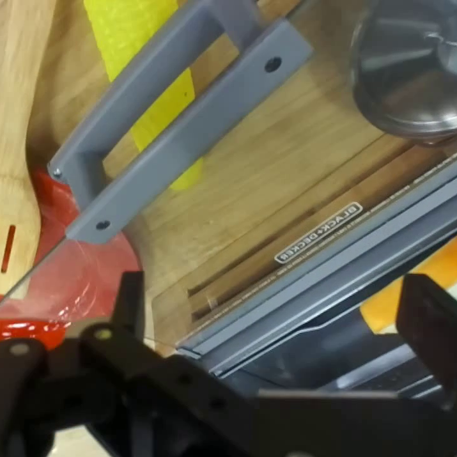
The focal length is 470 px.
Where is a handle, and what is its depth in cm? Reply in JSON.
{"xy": [274, 50], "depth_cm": 16.6}
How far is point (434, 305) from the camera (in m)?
0.139
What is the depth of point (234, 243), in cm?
38.5
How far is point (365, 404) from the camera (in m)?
0.094
